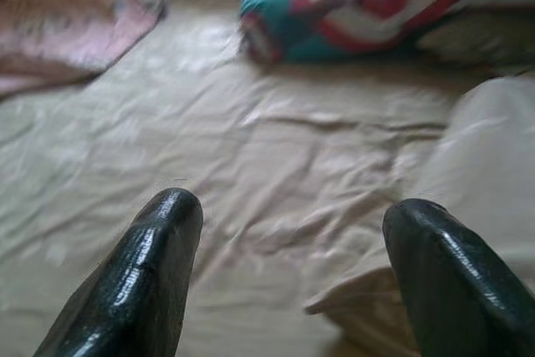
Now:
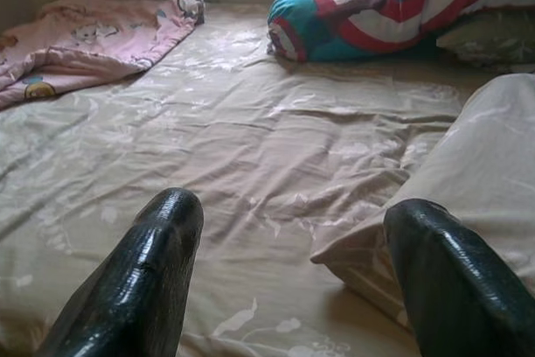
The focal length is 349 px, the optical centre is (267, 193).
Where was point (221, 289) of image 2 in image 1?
[198, 347]
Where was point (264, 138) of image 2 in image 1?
[239, 151]
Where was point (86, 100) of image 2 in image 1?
[31, 108]
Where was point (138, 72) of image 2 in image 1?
[92, 74]
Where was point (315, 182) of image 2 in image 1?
[299, 204]
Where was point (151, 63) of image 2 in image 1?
[108, 63]
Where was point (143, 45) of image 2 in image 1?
[98, 42]
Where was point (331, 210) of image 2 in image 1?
[320, 239]
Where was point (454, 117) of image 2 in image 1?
[443, 125]
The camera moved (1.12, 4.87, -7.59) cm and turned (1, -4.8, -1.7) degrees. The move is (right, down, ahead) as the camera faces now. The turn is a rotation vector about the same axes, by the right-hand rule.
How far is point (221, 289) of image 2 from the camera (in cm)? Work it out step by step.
Same point in image 1: (198, 347)
Lens distortion: small
With the camera's turn undone = (198, 347) rotated by (-1, 4.8, 1.7) degrees = (223, 351)
Disparity in y = 351 − 289 = 62 px
Pixels from centre = 351 − 193 = 158 px
Depth = (focal length × move down − pixels from centre × move ahead) / disparity = (349 × 4.87 − 158 × (-7.59)) / 62 = (1699.63 − (-1199.22)) / 62 = 2898.85 / 62 = 46.8 cm
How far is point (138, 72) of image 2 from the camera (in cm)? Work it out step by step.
Same point in image 1: (92, 74)
Lens distortion: small
With the camera's turn undone = (92, 74) rotated by (-1, 4.8, 1.7) degrees = (131, 80)
Disparity in y = 80 − 72 = 8 px, too small to triangulate
Depth ≈ 96.7 cm
